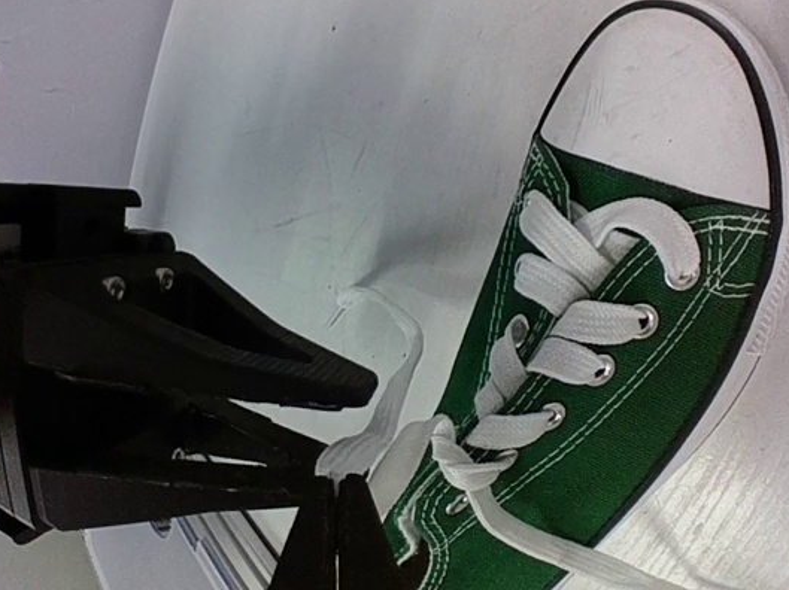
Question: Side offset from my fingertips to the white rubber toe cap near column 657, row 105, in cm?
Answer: 7.9 centimetres to the right

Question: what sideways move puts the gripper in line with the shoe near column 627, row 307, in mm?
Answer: 69 millimetres to the right

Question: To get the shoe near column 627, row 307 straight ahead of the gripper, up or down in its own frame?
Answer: Up

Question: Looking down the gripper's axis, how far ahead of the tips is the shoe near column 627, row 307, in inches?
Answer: Approx. 1.2 inches

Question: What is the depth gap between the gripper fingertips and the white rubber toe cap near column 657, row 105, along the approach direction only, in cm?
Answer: Approx. 5.3 centimetres

